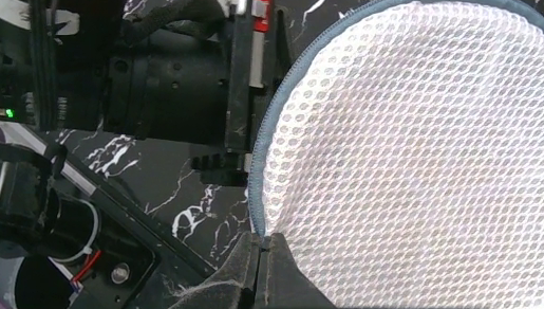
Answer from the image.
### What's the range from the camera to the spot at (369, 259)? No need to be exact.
6 inches, roughly.

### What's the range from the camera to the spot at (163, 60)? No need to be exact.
9 inches, roughly.

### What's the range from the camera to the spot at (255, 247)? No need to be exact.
5 inches, roughly.

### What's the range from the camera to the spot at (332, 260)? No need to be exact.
6 inches, roughly.

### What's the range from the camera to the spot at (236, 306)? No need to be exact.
3 inches, roughly.

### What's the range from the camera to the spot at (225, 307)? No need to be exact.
3 inches, roughly.

